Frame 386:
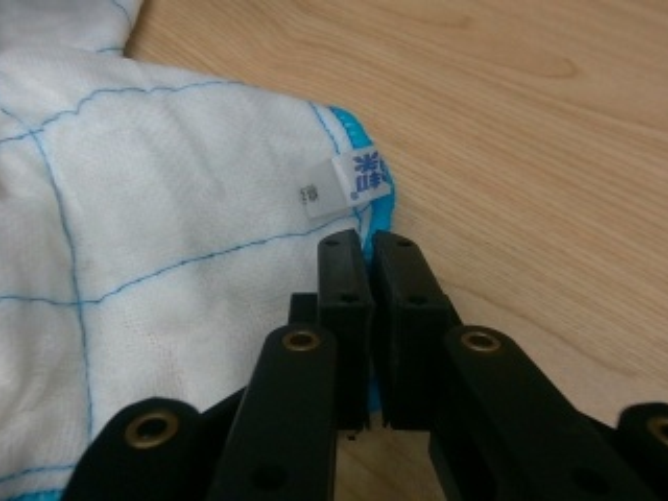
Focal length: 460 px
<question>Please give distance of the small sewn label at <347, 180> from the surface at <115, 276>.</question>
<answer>Between the small sewn label at <347, 180> and the surface at <115, 276>, the distance is 5.8 centimeters.</answer>
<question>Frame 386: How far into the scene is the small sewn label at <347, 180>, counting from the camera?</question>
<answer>Measured from the camera, the small sewn label at <347, 180> is 10.8 centimeters away.</answer>
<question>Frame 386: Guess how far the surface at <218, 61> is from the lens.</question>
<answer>The camera is separated from the surface at <218, 61> by 15.7 centimeters.</answer>
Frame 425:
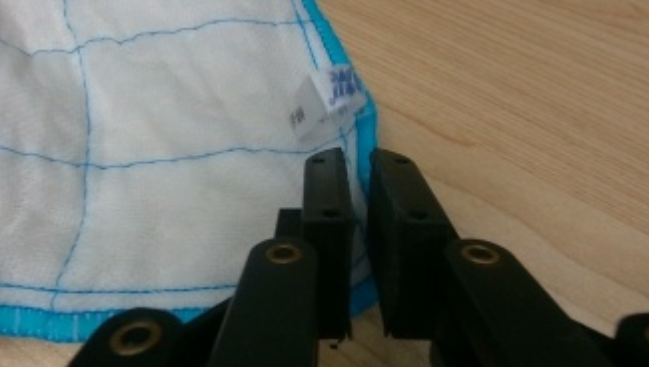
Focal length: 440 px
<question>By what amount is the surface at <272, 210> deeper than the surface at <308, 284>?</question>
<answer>The extra depth of the surface at <272, 210> over the surface at <308, 284> is 3.9 centimeters.</answer>
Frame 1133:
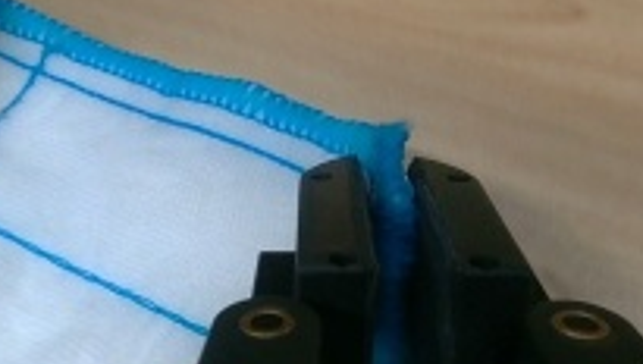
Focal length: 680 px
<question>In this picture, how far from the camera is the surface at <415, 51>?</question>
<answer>Seen from the camera, the surface at <415, 51> lies at a depth of 15.1 centimeters.</answer>
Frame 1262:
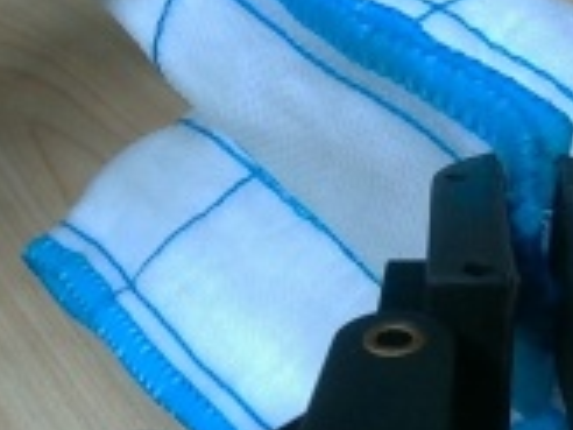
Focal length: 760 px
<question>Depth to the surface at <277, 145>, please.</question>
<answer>By my estimate, the surface at <277, 145> is 14.1 centimeters from the camera.</answer>
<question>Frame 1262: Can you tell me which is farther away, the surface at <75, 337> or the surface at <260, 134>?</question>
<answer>Of the surface at <75, 337> and the surface at <260, 134>, the more remote from the camera is the surface at <75, 337>.</answer>
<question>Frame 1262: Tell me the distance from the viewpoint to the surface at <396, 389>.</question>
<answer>The surface at <396, 389> lies at roughly 6.4 centimeters from the camera.</answer>
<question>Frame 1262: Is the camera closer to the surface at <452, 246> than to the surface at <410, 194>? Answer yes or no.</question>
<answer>yes</answer>
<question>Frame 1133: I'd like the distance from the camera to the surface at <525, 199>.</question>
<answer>The surface at <525, 199> lies at roughly 13.0 centimeters from the camera.</answer>
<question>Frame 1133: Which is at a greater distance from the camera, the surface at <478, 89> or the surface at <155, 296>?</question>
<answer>Out of the surface at <478, 89> and the surface at <155, 296>, the one further from the camera is the surface at <478, 89>.</answer>
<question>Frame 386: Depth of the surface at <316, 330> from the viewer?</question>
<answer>Measured from the camera, the surface at <316, 330> is 7.3 centimeters away.</answer>
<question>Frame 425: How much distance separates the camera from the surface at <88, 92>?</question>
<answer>The camera sees the surface at <88, 92> at a depth of 11.8 centimeters.</answer>
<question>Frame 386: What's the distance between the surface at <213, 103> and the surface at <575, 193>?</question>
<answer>Straight-line distance, the surface at <213, 103> to the surface at <575, 193>: 10.9 centimeters.</answer>
